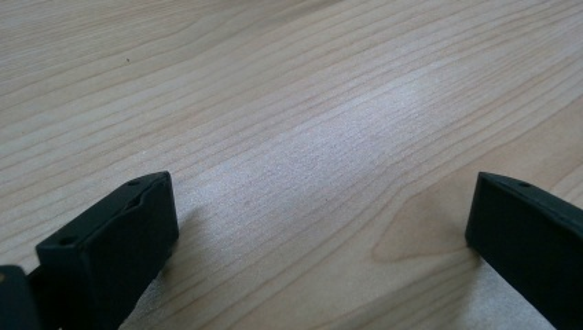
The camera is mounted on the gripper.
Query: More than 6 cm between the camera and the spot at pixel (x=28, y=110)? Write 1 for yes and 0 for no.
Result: 1
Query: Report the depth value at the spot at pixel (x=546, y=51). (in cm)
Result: Approx. 13.3 cm
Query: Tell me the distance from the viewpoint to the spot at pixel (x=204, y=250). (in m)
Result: Approx. 0.095 m
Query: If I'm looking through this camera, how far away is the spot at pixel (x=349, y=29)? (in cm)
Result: Approx. 13.9 cm
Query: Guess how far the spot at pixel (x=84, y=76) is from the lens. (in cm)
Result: Approx. 12.6 cm
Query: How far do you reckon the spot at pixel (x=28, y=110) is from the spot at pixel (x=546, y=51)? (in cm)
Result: Approx. 22.2 cm
